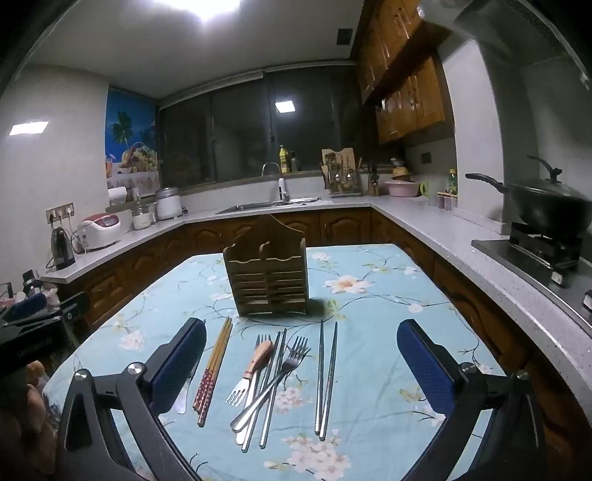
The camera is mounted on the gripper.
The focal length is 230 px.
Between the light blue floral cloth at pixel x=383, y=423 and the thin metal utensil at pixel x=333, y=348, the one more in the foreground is the light blue floral cloth.
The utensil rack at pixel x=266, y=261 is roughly 14.8 cm across.
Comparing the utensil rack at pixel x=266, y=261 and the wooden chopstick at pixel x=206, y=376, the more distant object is the utensil rack.
